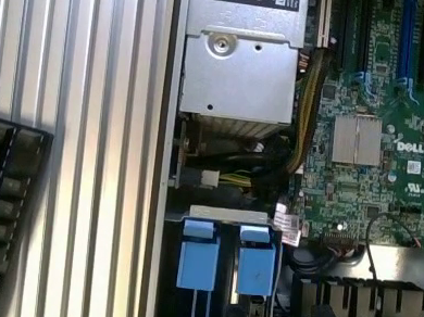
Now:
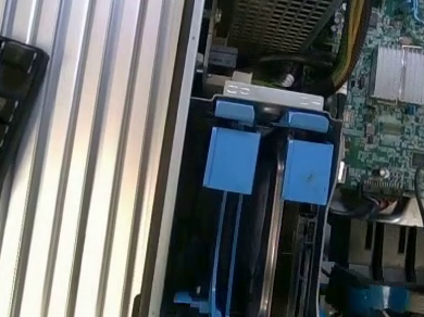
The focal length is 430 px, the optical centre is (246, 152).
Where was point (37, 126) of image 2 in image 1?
[46, 194]
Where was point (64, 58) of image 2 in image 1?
[66, 132]
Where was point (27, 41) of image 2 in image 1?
[34, 123]
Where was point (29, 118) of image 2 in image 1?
[40, 187]
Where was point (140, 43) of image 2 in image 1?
[131, 118]
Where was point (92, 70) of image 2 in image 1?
[91, 143]
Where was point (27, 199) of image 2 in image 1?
[42, 255]
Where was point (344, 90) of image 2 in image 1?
[300, 170]
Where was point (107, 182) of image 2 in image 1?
[107, 239]
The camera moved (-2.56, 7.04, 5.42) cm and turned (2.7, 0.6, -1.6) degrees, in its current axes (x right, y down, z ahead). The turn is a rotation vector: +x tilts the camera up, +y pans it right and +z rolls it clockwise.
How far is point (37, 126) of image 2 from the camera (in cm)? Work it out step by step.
Same point in image 1: (46, 194)
Lens distortion: small
Without the rotation = (46, 194) rotated by (-2.7, -0.6, 1.6) degrees = (38, 209)
Parallax in y = 209 - 126 = 83 px
Pixels from centre = 209 - 152 = 57 px
Depth = (focal length * move down - pixels from centre * move ahead) / parallax = (430 * 7.04 - 57 * 5.42) / 83 = (3027.2 - 308.94) / 83 = 2718.26 / 83 = 32.8 cm
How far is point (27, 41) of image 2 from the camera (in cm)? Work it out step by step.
Same point in image 1: (34, 123)
Lens distortion: small
Without the rotation = (34, 123) rotated by (-2.7, -0.6, 1.6) degrees = (30, 137)
Parallax in y = 137 - 41 = 96 px
Pixels from centre = 137 - 152 = -15 px
Depth = (focal length * move down - pixels from centre * move ahead) / parallax = (430 * 7.04 - (-15) * 5.42) / 96 = (3027.2 - (-81.3)) / 96 = 3108.5 / 96 = 32.4 cm
